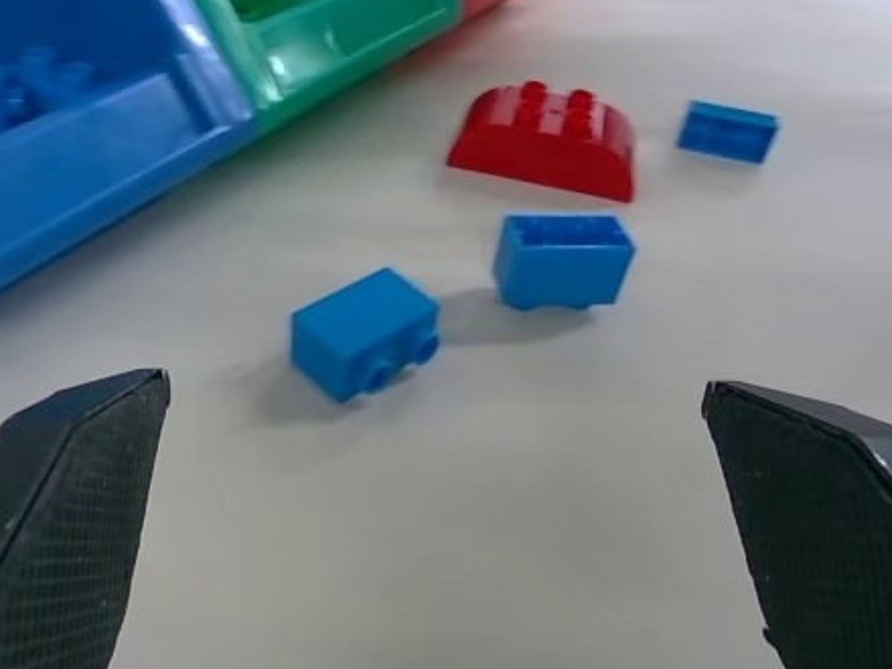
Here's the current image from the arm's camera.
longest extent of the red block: 5.5 cm
